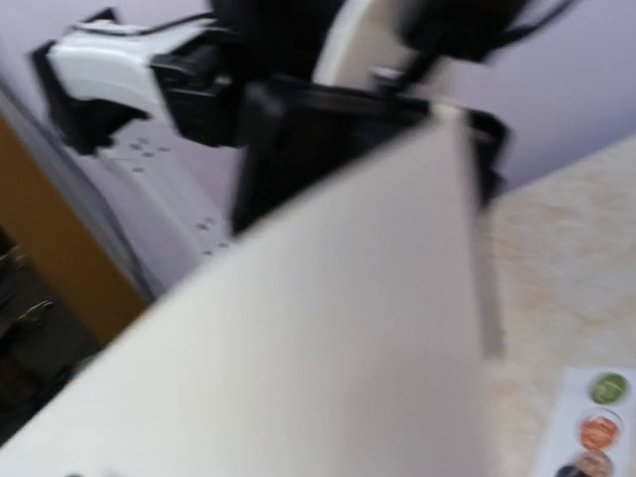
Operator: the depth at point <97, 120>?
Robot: 45.2 centimeters, roughly.
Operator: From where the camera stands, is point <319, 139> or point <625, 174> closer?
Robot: Point <319, 139> is closest.
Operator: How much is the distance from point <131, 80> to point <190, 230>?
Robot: Somewhere around 20.0 centimeters.
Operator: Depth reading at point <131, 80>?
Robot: Roughly 32.7 centimeters.
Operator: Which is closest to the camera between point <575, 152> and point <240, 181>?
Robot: Point <240, 181> is nearer the lens.
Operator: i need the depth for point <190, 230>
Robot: 50.2 centimeters.
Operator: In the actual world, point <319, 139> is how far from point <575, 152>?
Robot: Best guess: 65.4 centimeters.
